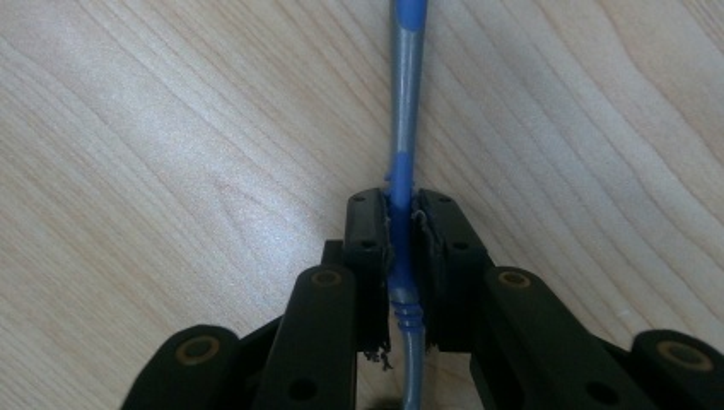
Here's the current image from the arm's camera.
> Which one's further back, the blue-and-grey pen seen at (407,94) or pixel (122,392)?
It's pixel (122,392).
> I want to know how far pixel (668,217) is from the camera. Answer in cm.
Close to 11.1 cm.
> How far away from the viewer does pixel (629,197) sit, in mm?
110 mm from the camera.
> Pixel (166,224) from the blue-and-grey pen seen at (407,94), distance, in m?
The distance is about 0.079 m.
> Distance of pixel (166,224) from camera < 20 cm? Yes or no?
yes
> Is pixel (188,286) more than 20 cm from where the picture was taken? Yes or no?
no
